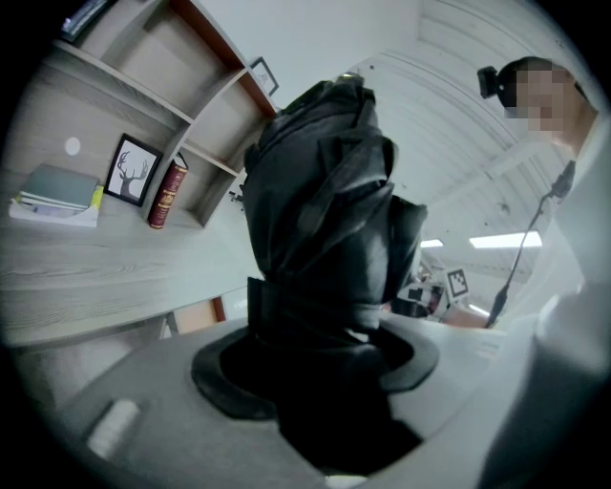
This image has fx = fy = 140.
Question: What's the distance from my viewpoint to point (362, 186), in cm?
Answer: 7.5 centimetres

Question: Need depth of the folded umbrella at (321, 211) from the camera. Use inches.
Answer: 2.9 inches

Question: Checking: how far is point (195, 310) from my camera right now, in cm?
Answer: 39.8 centimetres

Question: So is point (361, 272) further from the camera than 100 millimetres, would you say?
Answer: No

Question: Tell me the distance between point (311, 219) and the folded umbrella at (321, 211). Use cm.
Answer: 0.6 centimetres

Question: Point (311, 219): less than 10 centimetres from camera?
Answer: Yes

